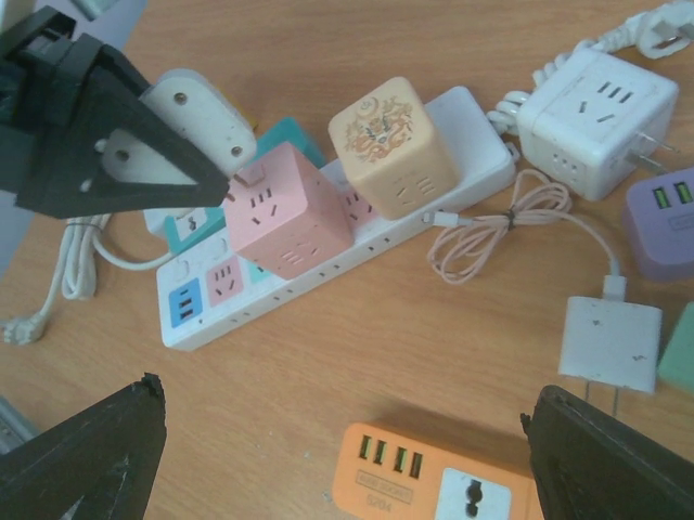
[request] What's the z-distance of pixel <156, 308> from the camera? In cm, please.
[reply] 40.9 cm
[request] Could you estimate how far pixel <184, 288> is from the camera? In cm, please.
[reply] 35.6 cm
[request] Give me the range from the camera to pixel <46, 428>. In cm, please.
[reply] 42.5 cm
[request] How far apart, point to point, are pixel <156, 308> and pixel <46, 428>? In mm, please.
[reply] 173 mm
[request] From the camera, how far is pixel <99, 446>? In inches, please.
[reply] 2.8 in
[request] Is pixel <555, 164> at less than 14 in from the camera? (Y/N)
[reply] Y
